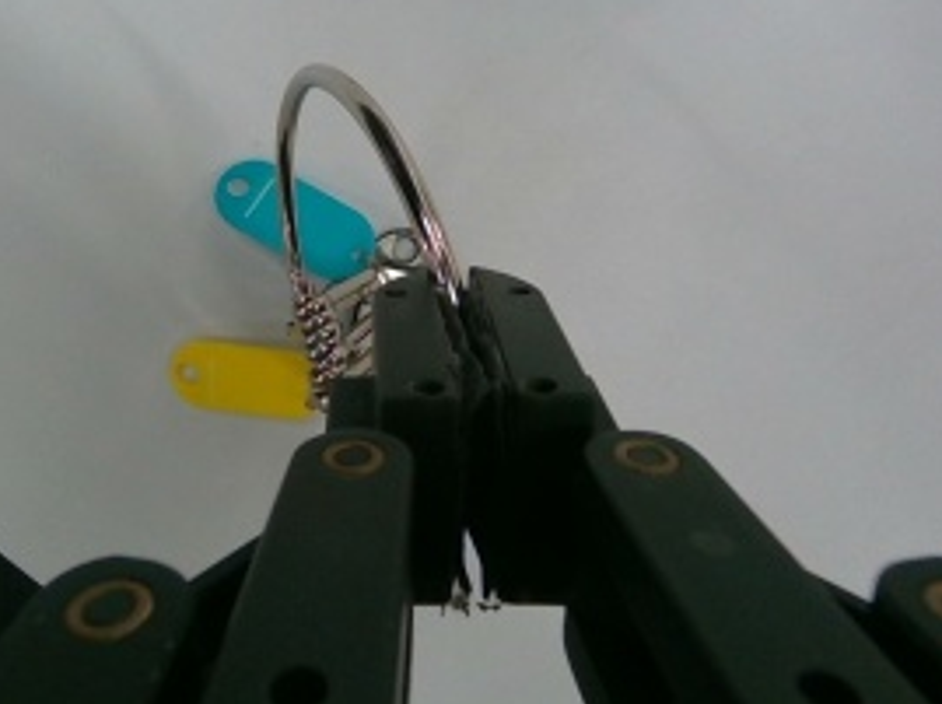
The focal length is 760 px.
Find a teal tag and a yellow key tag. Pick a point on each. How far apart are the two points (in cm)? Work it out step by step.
Teal tag: pixel (334, 229), depth ≈ 20.2 cm
Yellow key tag: pixel (236, 376), depth ≈ 21.9 cm
Gap in the image plane ≈ 5.0 cm
Depth gap = 21.9 - 20.2 = 1.7 cm
Total distance = √(gap in the image plane² + depth gap²) = √(5.0² + 1.7²) = 5.3 cm
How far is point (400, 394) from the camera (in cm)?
7.9
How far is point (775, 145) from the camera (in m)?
0.22
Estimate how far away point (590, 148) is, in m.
0.22
